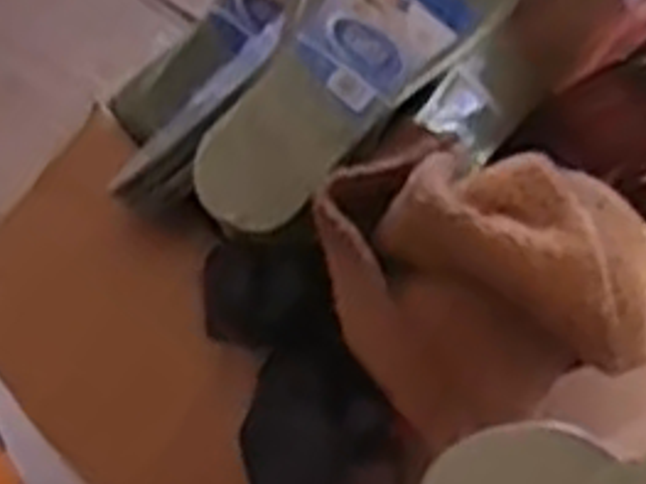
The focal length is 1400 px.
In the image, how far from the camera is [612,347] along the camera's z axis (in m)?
0.643

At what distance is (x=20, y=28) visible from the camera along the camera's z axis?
136.2 cm

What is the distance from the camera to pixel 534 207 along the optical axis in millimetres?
659

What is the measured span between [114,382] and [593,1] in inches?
14.40

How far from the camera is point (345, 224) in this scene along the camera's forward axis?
27.37 inches

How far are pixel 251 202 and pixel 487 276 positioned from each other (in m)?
0.147

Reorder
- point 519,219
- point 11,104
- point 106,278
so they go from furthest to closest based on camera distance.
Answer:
point 11,104, point 106,278, point 519,219

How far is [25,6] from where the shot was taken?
1350 millimetres

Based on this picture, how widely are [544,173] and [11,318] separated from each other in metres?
0.363

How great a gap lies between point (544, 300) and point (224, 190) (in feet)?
0.607

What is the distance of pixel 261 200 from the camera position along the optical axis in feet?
2.378

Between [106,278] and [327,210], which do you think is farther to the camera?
[106,278]

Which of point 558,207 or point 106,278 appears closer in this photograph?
point 558,207

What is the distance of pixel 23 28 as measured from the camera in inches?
53.66

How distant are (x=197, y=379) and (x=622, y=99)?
299 mm

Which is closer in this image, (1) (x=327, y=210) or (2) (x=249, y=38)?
(1) (x=327, y=210)

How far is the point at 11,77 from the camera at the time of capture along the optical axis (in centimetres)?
138.3

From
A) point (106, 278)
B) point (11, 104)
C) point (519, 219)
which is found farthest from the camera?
point (11, 104)

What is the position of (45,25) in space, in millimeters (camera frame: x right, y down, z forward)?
(-262, -204, 1375)

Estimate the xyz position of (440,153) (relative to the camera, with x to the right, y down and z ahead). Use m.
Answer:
(0.060, -0.045, 0.711)

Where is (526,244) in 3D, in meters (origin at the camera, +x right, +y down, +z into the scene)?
(0.093, 0.001, 0.635)

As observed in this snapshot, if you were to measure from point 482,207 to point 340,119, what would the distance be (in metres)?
0.106

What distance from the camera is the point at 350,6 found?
2.455ft
